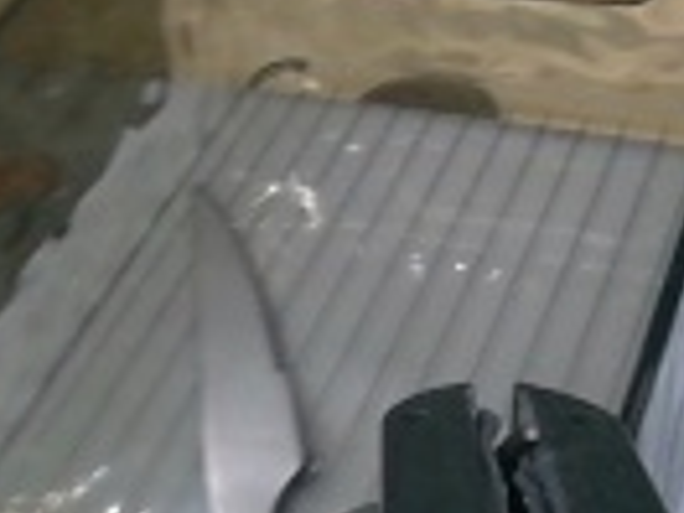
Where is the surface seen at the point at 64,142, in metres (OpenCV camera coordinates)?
(-0.066, -0.026, 0.275)

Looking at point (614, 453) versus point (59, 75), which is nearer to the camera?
point (614, 453)

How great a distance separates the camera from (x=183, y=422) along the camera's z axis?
0.837 feet

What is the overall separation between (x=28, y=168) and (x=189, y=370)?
5.9 cm

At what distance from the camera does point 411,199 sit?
0.950 feet

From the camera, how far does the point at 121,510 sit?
0.24 m

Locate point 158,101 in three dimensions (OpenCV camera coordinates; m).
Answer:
(-0.049, -0.041, 0.310)

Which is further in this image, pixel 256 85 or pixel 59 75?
pixel 256 85

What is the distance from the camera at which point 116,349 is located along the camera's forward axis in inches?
10.84

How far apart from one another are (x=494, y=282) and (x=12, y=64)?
11.8cm

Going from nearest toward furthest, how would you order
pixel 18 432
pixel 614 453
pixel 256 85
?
pixel 614 453 < pixel 18 432 < pixel 256 85

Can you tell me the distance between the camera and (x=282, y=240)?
0.946 ft

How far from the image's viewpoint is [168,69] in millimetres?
313

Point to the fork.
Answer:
[240, 406]

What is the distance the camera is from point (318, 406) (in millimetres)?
250

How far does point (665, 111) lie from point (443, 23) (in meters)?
0.06

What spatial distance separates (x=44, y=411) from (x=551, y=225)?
0.422ft

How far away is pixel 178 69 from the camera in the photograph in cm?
31.7
